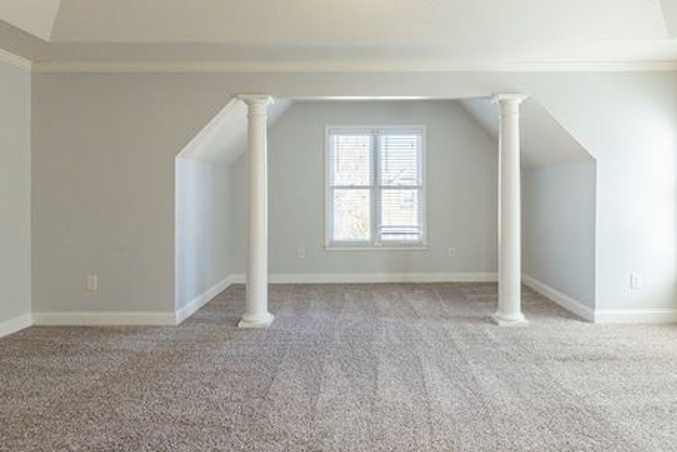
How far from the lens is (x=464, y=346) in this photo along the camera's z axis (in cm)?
343

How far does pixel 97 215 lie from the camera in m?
4.07

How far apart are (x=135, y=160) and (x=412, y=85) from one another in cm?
256

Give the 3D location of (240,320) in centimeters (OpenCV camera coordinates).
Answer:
(-89, 87, 419)

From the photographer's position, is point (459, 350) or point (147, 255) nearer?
point (459, 350)

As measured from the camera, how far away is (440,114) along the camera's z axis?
584 centimetres

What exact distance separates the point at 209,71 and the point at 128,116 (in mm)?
824

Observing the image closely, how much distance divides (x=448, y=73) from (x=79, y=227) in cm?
356

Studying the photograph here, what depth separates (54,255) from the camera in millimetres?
4104

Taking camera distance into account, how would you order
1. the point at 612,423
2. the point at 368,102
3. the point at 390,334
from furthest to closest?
the point at 368,102 > the point at 390,334 > the point at 612,423

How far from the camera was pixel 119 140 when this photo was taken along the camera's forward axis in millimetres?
4011

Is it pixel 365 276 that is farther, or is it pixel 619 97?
pixel 365 276

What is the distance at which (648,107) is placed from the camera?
375 cm

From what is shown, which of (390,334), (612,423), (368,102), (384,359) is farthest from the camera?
(368,102)

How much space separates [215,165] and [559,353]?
4.07 metres

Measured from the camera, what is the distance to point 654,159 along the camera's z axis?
12.4 feet

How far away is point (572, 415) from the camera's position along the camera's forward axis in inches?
91.8

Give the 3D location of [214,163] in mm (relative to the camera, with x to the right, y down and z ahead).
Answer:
(-1441, -734, 5239)

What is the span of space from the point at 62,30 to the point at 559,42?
3714 millimetres

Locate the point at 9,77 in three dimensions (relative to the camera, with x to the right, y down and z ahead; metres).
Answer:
(-2.70, -1.23, 3.77)

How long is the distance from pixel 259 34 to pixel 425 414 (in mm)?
2782

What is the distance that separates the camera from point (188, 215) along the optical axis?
14.5ft

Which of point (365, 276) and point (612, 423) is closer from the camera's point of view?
point (612, 423)
